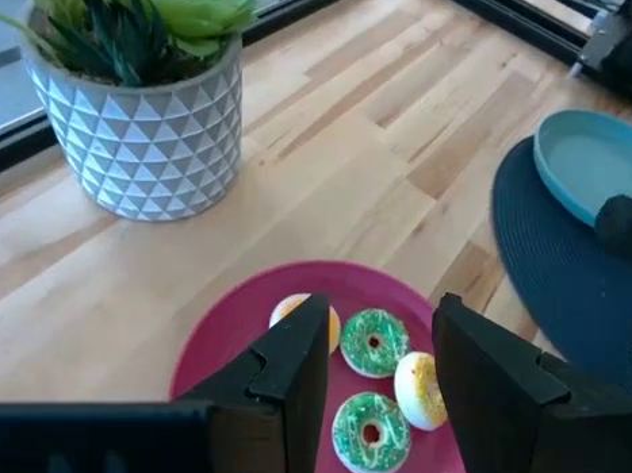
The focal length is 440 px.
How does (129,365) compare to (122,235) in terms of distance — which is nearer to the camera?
(129,365)

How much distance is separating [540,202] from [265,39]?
361 mm

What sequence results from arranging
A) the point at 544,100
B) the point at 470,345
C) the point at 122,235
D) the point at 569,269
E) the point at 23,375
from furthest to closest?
the point at 544,100, the point at 569,269, the point at 122,235, the point at 23,375, the point at 470,345

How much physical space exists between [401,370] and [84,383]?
20.0cm

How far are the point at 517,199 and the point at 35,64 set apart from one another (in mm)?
408

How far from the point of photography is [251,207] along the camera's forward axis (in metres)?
0.381

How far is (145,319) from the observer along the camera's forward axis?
1.024 feet

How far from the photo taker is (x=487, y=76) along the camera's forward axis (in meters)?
0.561

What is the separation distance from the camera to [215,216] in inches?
14.57

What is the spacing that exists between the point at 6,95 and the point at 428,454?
1.986 metres

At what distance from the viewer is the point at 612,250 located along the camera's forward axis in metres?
0.301

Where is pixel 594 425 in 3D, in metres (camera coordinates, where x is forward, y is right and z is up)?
(0.047, 0.031, -0.021)

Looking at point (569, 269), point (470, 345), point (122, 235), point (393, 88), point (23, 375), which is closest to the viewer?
point (470, 345)

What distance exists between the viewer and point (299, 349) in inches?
2.92

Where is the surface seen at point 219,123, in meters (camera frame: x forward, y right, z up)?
(0.307, -0.065, 0.078)

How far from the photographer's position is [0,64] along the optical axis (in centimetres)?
178.9

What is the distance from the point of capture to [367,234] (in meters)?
0.382

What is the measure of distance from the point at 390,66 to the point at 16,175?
0.403m

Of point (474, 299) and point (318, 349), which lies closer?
point (318, 349)

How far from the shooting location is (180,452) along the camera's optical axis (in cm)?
3.6

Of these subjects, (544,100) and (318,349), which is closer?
(318,349)

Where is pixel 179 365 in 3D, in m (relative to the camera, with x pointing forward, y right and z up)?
(0.273, -0.083, -0.079)

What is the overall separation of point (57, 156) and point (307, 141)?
217mm
